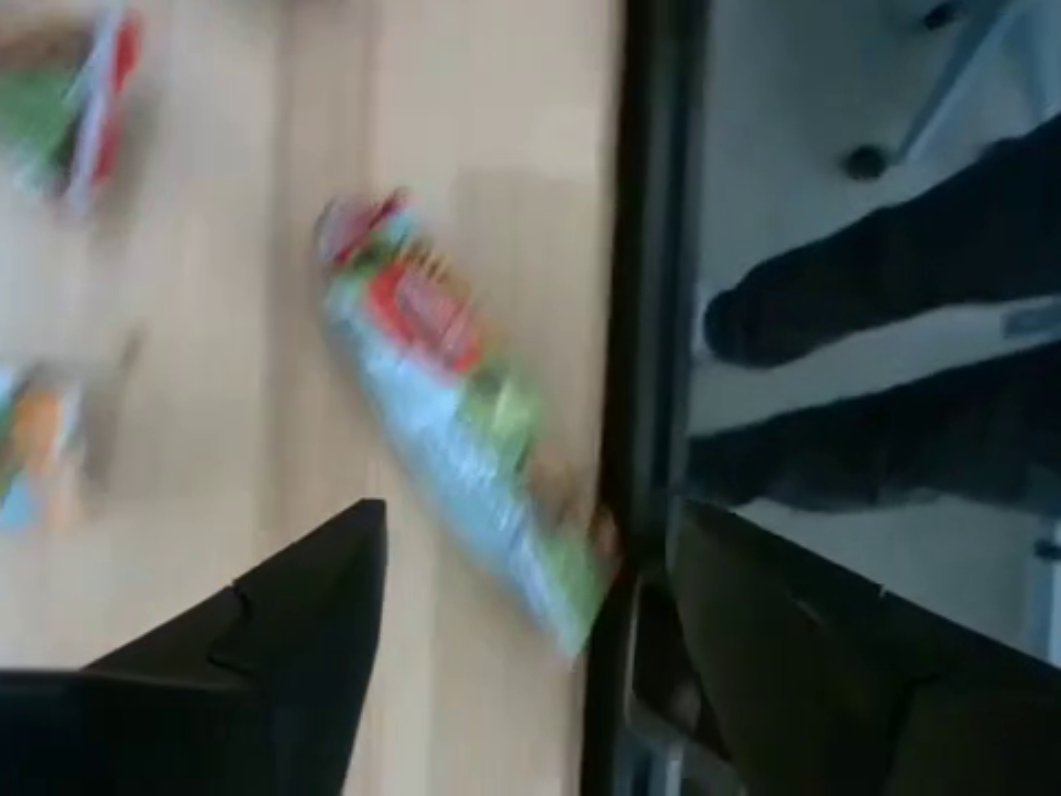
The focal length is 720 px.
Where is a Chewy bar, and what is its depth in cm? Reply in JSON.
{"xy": [452, 396], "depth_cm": 17.5}
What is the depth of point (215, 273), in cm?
17.2
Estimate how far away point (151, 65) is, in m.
0.17
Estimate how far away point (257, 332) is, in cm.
17.6
